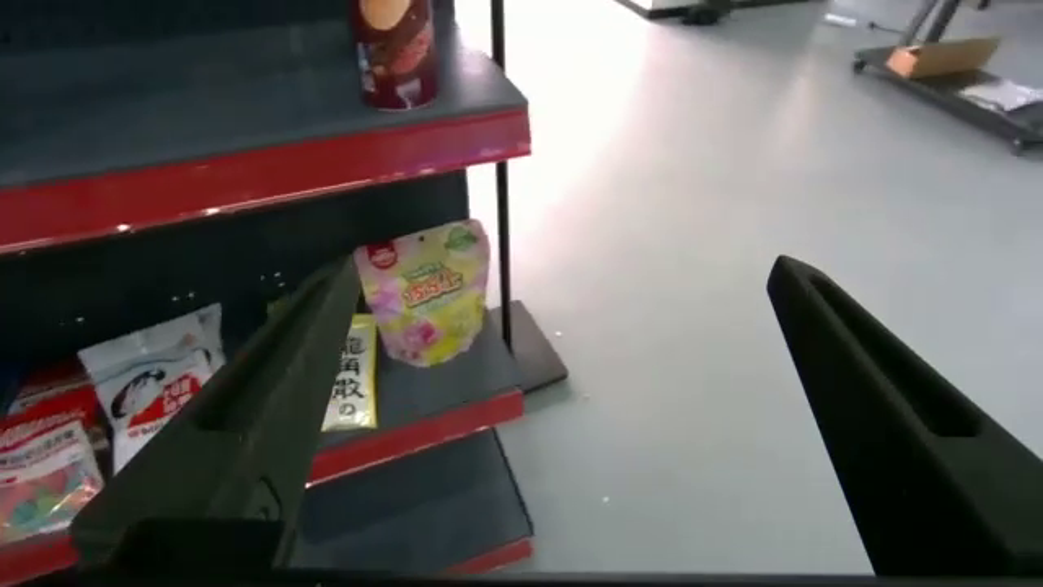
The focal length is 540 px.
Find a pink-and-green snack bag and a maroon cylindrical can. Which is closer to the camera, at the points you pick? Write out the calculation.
Pink-and-green snack bag: at (427, 294), depth ≈ 71.4 cm
Maroon cylindrical can: at (396, 39), depth ≈ 40.3 cm
Comparison: 40.3 < 71.4
Answer: maroon cylindrical can
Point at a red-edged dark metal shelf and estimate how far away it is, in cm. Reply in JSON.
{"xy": [245, 172], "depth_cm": 39.6}
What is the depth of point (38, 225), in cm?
36.5
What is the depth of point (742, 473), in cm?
131.4
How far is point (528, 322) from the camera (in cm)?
153.2
